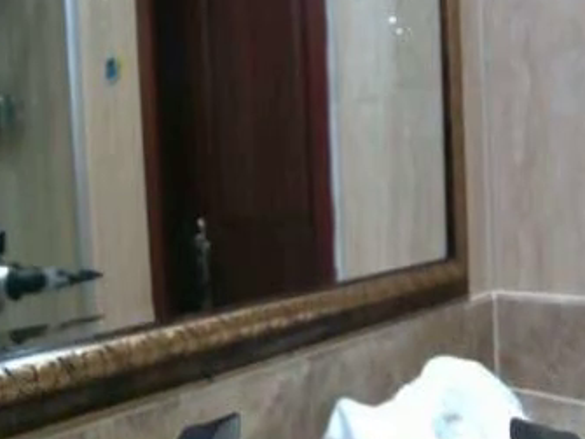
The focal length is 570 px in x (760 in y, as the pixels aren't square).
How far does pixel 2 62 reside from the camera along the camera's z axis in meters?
2.495

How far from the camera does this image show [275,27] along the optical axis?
151.4 cm

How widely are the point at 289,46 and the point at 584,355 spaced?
0.927 meters

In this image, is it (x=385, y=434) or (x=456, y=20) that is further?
(x=456, y=20)

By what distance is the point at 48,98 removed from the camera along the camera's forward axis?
2295 millimetres

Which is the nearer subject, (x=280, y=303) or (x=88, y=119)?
(x=280, y=303)

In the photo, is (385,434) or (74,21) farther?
(74,21)

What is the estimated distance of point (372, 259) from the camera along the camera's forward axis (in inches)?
44.67

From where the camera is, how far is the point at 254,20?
1.575 m

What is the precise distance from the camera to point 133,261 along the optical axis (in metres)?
1.892

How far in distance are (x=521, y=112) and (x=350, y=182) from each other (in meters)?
0.387

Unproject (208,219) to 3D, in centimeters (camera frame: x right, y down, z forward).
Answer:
(-24.8, 0.0, 175.5)

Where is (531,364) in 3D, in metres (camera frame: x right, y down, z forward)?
(0.389, 0.176, 0.888)

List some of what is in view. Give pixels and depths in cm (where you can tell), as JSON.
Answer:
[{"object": "towel", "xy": [425, 425], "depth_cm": 57.5}, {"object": "mirror", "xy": [133, 83]}]

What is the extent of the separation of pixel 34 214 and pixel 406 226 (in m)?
1.998

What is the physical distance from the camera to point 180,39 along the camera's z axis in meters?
1.803

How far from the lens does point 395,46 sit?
3.605 feet

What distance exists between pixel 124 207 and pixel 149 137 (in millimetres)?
256
